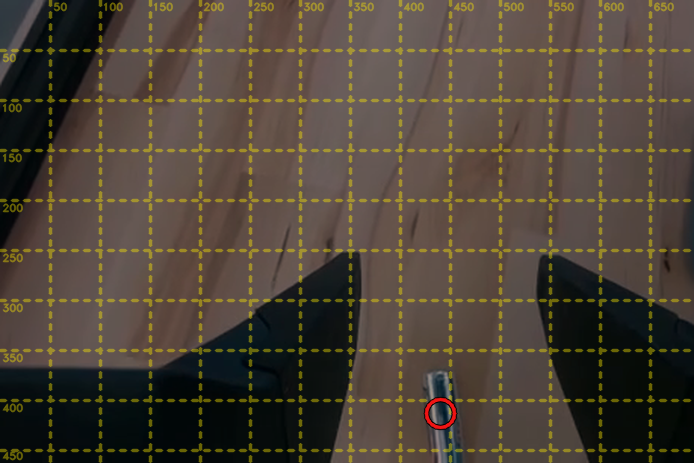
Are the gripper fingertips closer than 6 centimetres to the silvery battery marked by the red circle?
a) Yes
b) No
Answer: b) No
